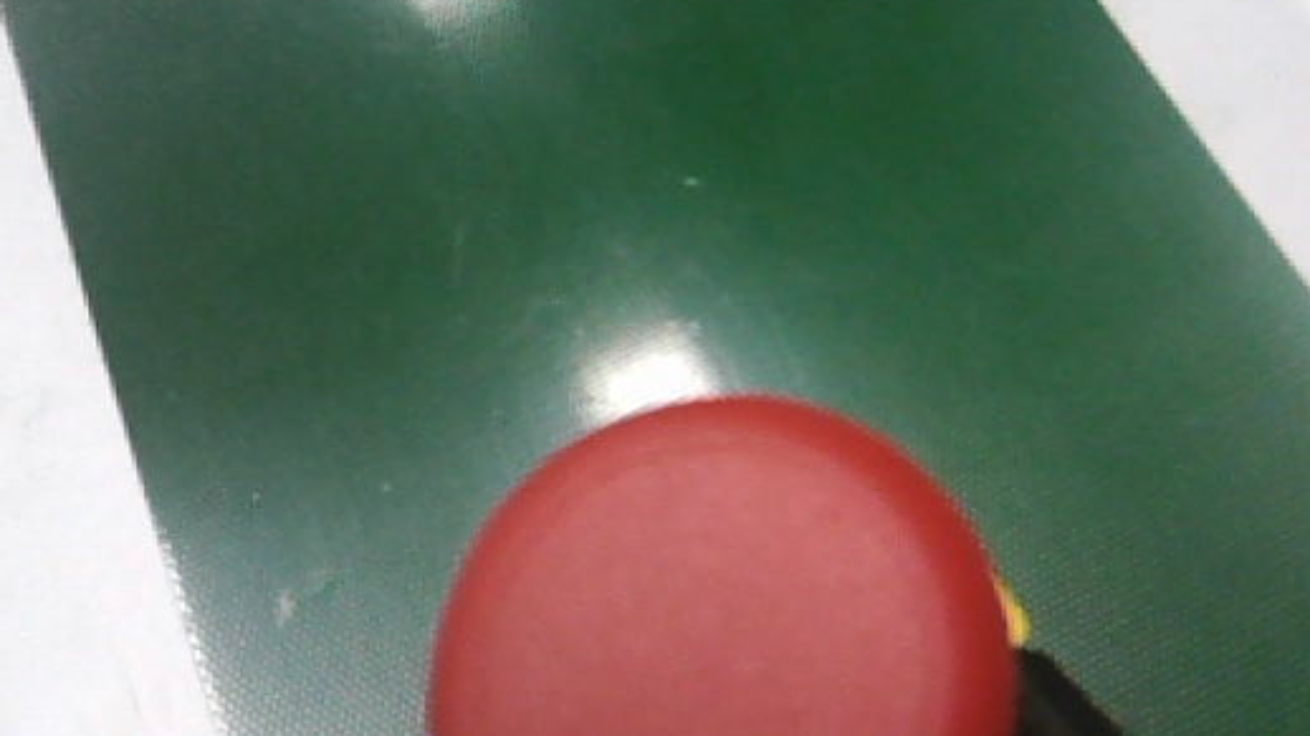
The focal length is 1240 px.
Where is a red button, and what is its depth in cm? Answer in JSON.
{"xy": [724, 681], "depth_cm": 7.6}
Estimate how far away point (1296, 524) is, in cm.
15.4
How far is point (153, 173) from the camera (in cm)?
18.4
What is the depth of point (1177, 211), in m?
0.17
